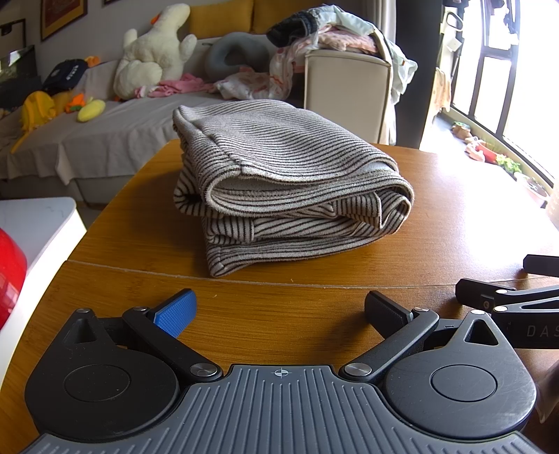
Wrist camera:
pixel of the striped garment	(280, 182)
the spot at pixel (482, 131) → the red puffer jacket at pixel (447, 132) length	Not in frame.
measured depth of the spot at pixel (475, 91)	2.214 m.
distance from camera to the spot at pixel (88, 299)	0.145 m.
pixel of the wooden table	(437, 216)
